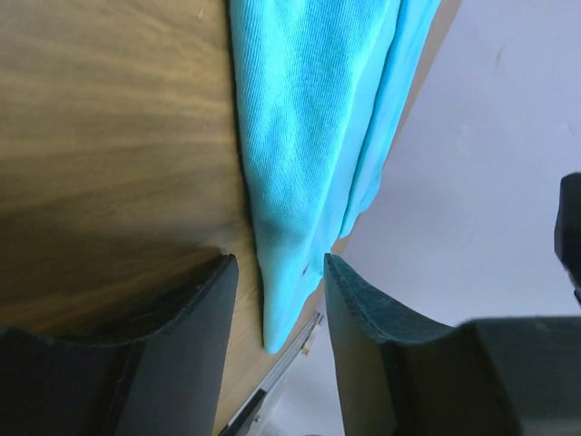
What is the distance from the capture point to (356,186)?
32.2 cm

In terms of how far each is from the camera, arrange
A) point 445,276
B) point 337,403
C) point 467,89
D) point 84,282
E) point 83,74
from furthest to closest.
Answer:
point 337,403
point 445,276
point 467,89
point 84,282
point 83,74

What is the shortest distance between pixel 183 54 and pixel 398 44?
7.34 inches

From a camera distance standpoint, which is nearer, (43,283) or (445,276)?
(43,283)

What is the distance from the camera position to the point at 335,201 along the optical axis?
0.970ft

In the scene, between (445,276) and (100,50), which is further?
(445,276)

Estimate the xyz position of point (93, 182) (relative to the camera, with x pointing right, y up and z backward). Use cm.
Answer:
(-4.0, 0.8, -7.0)

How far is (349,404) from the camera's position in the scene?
0.301 ft

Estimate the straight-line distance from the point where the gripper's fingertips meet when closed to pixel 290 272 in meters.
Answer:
0.052

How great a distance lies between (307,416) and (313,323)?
0.205 metres

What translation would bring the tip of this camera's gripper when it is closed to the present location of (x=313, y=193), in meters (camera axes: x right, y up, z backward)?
(0.014, 0.028, 0.005)

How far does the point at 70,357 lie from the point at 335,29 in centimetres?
10.4

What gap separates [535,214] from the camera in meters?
0.488

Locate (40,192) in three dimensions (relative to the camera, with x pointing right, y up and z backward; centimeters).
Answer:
(-4.4, 0.5, -6.1)

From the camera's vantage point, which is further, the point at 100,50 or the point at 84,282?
the point at 84,282

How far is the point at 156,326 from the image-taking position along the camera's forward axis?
0.076 metres

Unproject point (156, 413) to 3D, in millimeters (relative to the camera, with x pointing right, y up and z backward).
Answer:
(-27, -38, -70)

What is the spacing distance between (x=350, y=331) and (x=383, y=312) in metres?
0.010

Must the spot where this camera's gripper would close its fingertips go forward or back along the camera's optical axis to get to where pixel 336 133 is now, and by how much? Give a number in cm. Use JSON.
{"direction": "back", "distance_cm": 2.2}

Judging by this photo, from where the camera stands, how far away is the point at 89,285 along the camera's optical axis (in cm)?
8.3

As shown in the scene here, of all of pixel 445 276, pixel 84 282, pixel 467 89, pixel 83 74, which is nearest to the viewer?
pixel 83 74

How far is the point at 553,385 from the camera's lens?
3.0 cm

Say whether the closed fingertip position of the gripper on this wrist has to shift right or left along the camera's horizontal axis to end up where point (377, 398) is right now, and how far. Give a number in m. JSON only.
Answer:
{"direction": "right", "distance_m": 0.021}

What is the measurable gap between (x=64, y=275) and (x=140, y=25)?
0.052 m

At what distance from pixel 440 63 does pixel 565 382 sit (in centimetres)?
55.2

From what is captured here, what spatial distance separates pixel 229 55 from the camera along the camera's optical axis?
9.0 centimetres

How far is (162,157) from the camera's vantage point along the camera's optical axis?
85 mm
